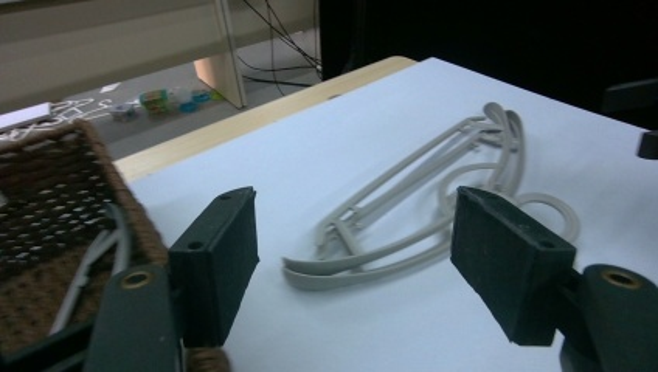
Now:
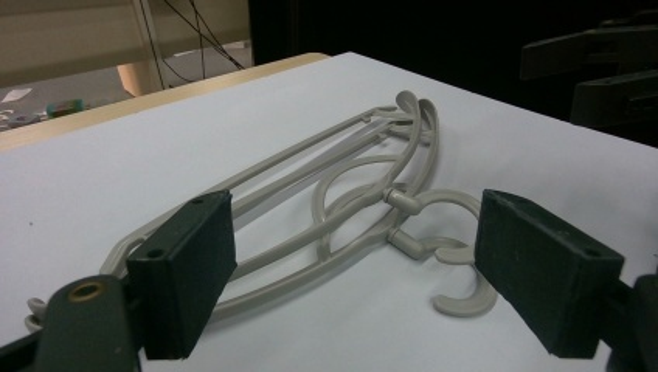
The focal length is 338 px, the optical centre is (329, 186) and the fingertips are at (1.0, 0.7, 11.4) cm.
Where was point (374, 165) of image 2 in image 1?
[478, 171]
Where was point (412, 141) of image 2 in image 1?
[504, 150]
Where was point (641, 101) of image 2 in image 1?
out of view
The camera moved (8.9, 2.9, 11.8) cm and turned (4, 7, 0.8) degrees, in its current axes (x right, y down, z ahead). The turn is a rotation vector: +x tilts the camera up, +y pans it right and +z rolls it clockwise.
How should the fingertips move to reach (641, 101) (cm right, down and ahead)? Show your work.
Same point in image 1: out of view, so can't triangulate
Depth ≈ 16.5 cm
Right of the camera ≈ 15.4 cm
Down from the camera ≈ -4.2 cm
From the fingertips = (right, down, depth) − fingertips = (15.4, -4.2, 16.5) − (1.0, 0.7, 11.4) = (14.4, -4.9, 5.1) cm
Would the fingertips close on that exact spot? no
